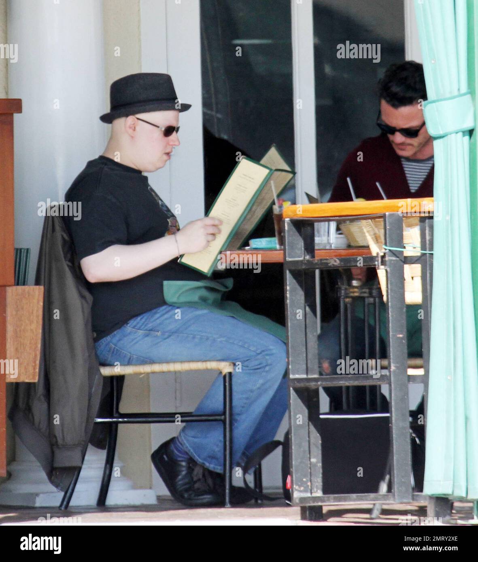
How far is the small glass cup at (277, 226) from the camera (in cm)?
660.5
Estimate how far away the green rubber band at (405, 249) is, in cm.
507.4
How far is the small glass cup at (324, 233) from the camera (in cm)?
644.9
